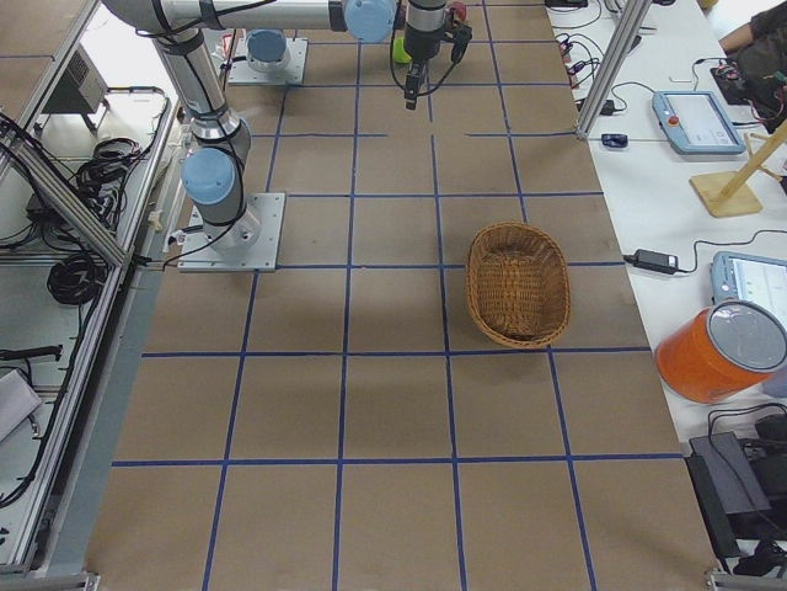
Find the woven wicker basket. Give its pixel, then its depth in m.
(525, 264), 1.162 m
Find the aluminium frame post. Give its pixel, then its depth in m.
(627, 30), 1.108 m
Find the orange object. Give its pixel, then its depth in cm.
(724, 350), 92.0 cm
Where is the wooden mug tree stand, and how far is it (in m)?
(726, 195), 1.366 m
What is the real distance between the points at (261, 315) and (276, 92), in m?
0.83
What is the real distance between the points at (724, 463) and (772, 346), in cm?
25.8
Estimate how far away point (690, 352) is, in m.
0.98
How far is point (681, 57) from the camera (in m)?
1.74
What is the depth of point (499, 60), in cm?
161.2
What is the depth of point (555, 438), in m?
0.97
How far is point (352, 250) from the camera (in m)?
1.21
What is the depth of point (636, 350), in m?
1.06
